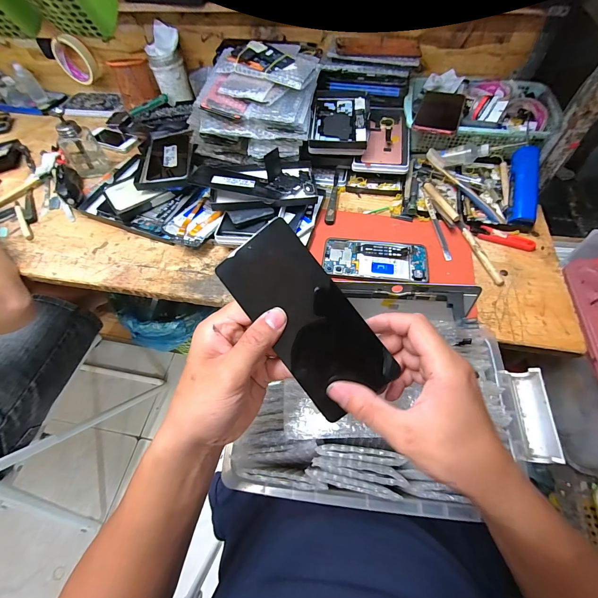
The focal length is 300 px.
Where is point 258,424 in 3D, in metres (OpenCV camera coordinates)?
(-0.044, 0.135, 0.322)

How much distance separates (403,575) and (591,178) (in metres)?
0.939

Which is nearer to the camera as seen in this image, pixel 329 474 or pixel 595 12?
pixel 329 474

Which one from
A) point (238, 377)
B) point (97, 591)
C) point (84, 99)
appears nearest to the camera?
point (238, 377)

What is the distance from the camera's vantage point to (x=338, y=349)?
475 mm

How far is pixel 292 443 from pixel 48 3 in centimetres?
55.9

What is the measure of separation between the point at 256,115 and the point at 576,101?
0.456 metres

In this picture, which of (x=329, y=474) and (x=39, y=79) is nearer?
(x=329, y=474)

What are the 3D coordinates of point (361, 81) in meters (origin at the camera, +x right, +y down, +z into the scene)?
(0.120, -0.419, 0.578)

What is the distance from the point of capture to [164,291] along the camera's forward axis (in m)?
0.471

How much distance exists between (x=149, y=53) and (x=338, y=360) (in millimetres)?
730

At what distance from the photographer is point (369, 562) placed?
285mm

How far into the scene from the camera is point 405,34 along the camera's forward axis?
0.564 metres

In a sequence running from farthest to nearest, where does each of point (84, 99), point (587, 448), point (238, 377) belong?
point (84, 99) > point (587, 448) > point (238, 377)

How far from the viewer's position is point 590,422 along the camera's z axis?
16.95 inches

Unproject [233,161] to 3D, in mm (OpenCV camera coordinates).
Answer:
(-123, -258, 563)

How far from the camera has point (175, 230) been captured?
0.488 metres

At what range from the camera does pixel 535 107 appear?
21.58 inches

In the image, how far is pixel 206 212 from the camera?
51.7 cm

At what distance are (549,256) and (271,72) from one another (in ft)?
1.713

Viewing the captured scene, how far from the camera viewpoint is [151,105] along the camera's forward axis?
67.4cm

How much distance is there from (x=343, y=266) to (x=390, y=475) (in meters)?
0.282

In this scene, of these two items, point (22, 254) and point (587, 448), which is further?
point (22, 254)
